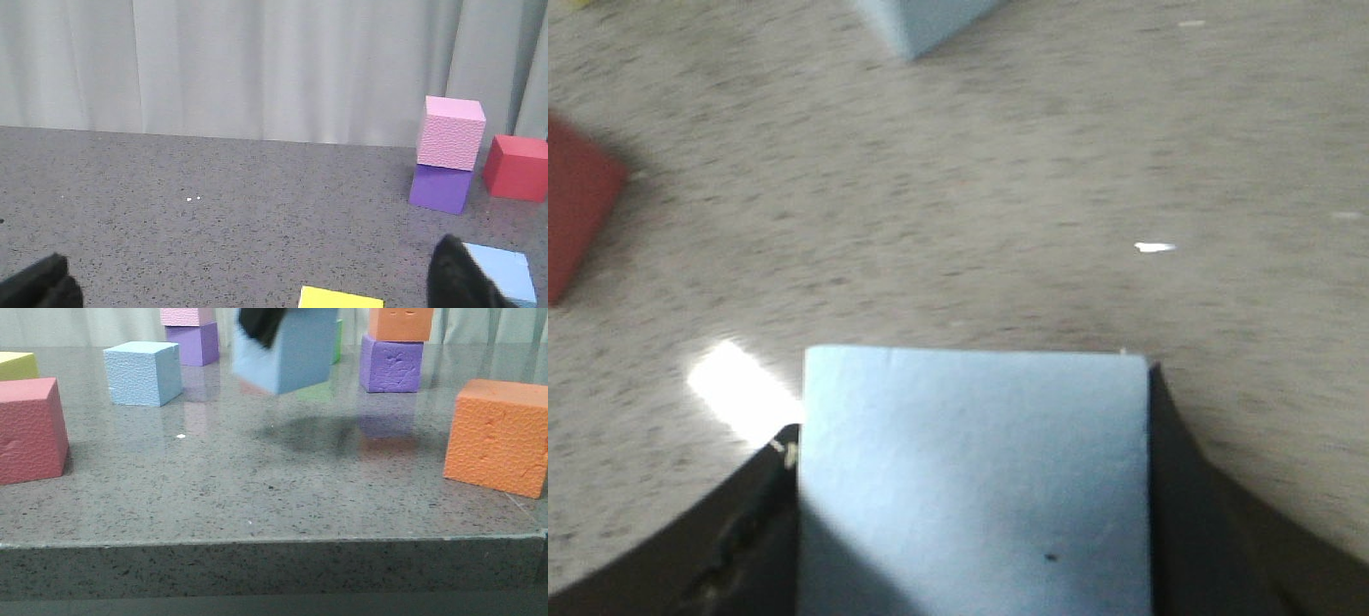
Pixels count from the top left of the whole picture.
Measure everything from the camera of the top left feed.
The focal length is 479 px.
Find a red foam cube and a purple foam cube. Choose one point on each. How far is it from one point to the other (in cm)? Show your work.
Red foam cube: at (520, 166), depth ≈ 58.0 cm
Purple foam cube: at (440, 188), depth ≈ 56.0 cm
Difference across the image ≈ 10.5 cm
Depth difference = 58.0 − 56.0 = 2.0 cm
Distance = √(difference across the image² + depth difference²) = √(10.5² + 2.0²) = 10.7 cm
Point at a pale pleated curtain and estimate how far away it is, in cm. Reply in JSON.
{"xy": [247, 54], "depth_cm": 67.7}
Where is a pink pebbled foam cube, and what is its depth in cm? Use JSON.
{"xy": [452, 131], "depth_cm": 51.9}
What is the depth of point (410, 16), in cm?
64.1
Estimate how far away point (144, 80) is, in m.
0.702
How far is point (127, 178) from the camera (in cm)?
61.9
